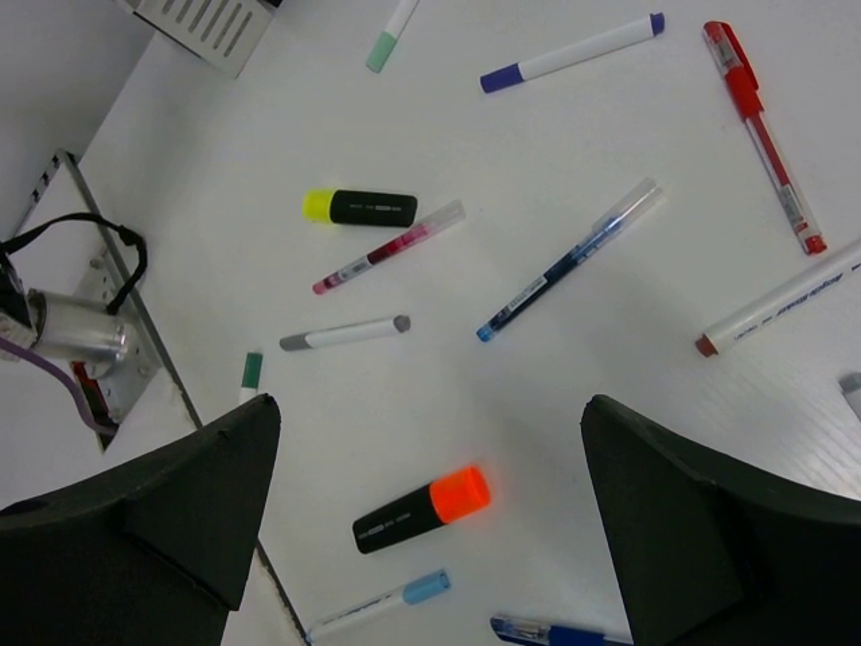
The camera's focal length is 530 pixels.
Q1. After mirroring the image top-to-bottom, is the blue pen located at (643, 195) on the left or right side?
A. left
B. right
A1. B

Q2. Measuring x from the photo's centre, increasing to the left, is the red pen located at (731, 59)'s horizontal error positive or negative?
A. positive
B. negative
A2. B

